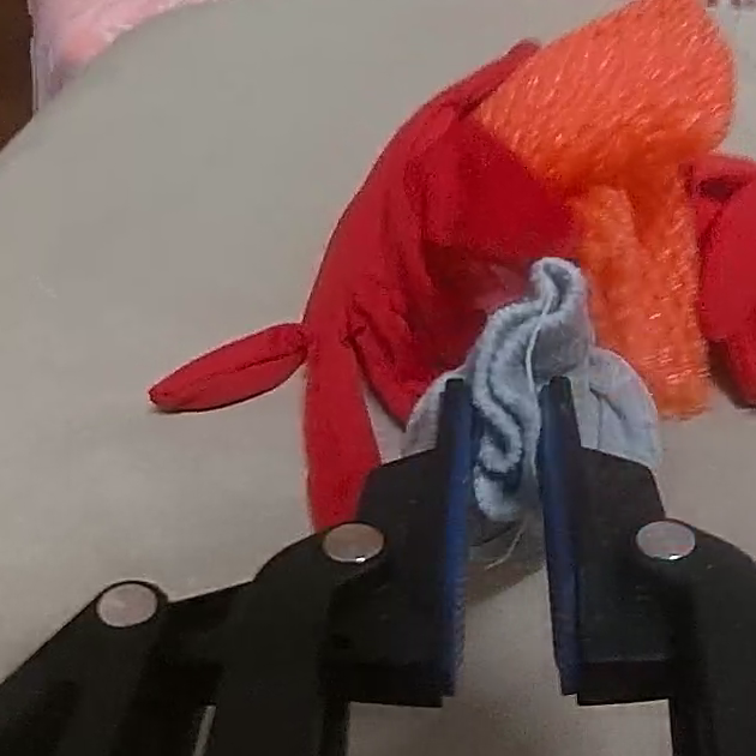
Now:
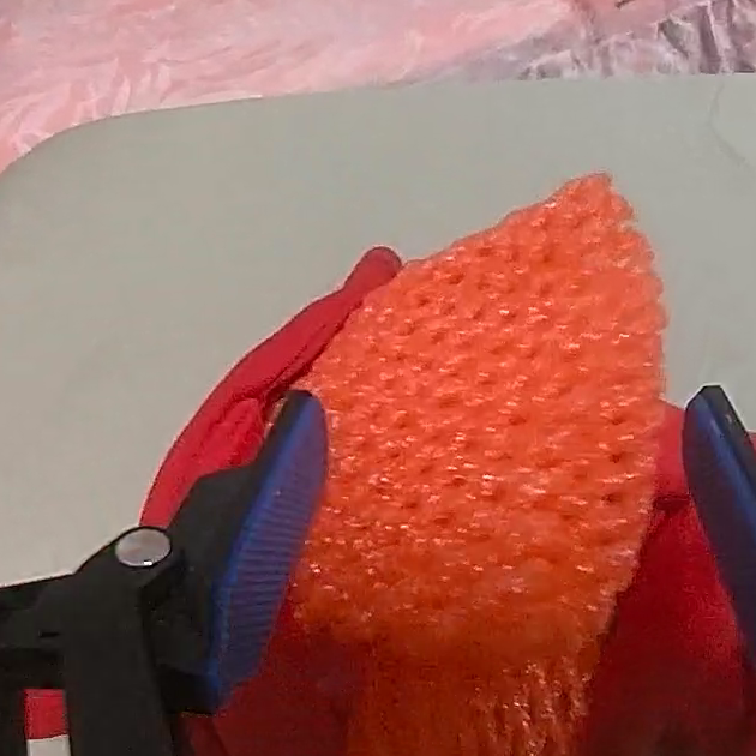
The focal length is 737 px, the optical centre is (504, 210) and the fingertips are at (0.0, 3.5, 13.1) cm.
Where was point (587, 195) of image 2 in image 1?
out of view
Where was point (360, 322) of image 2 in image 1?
[518, 77]
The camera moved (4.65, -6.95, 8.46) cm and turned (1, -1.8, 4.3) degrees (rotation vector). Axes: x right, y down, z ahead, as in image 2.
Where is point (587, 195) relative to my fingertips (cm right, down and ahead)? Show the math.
Same point in image 1: out of view, so can't triangulate
Depth ≈ 14.7 cm
Right of the camera = (x - centre x) × depth / focal length = (587 - 504) × 14.7 / 737 = 1.7 cm
Down from the camera = (y - centre y) × depth / focal length = (195 - 210) × 14.7 / 737 = -0.3 cm
Offset = (right, down, depth) - fingertips = (1.7, -0.3, 14.7) - (0.0, 3.5, 13.1) = (1.7, -3.8, 1.6) cm
Would closing now pinch that exact spot? no
